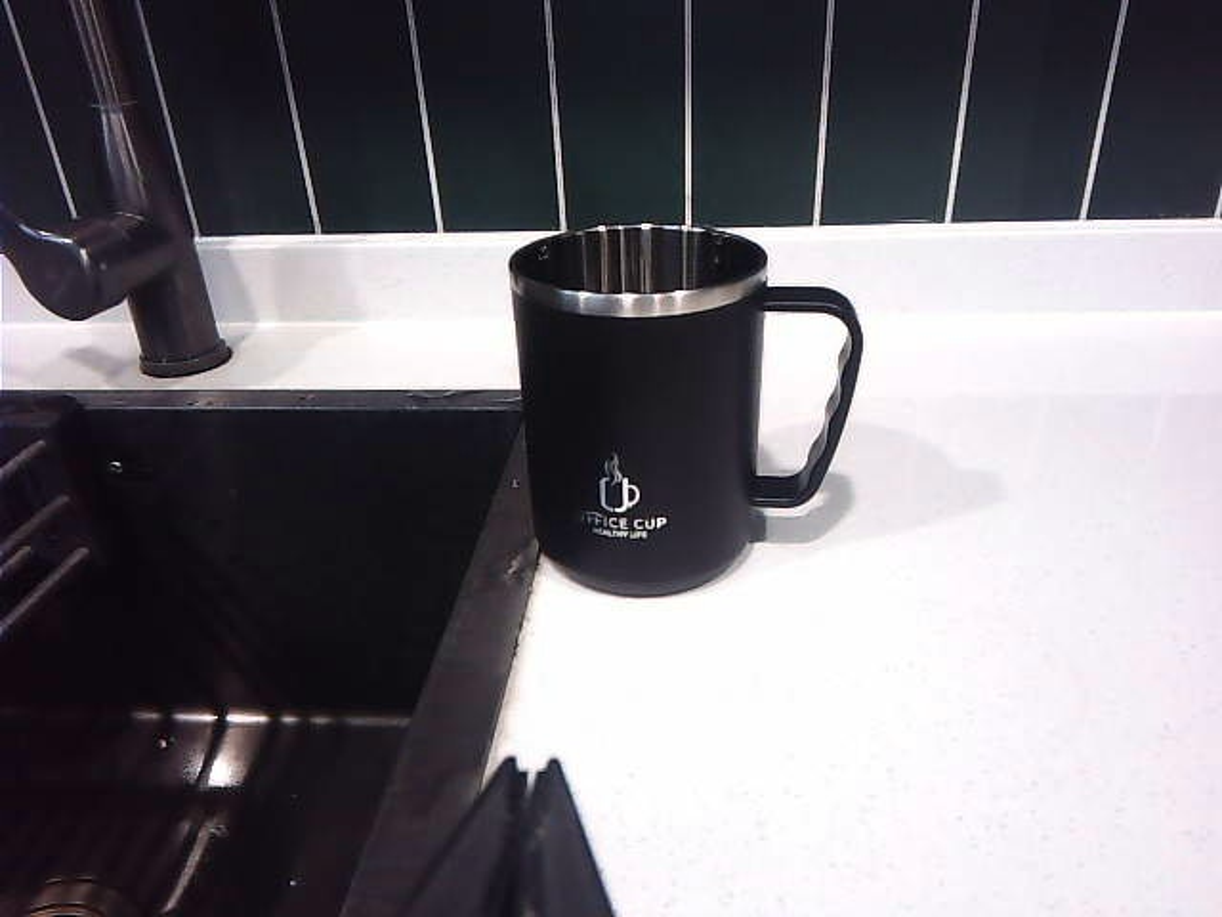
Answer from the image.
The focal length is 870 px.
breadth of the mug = 11.2 cm
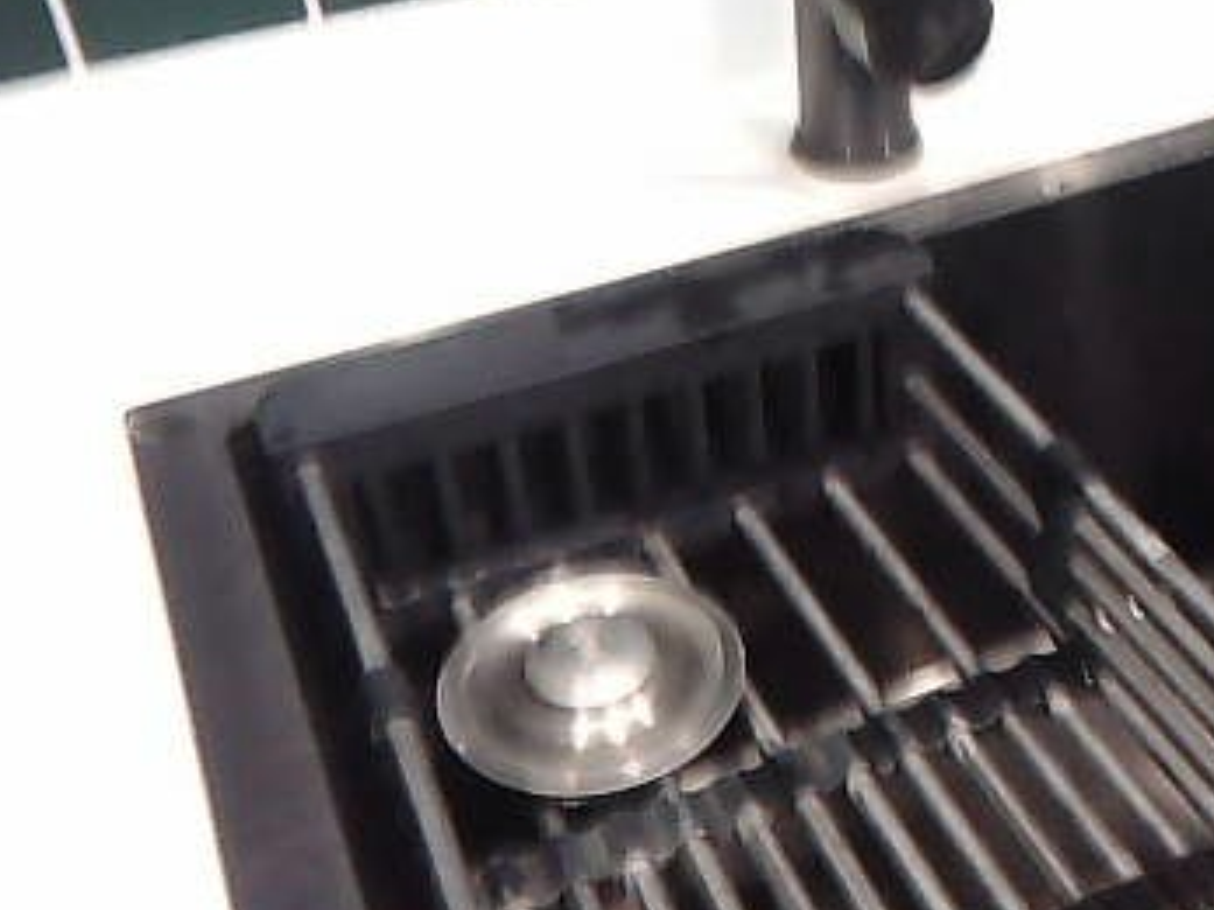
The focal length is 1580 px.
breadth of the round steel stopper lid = 8.5 cm
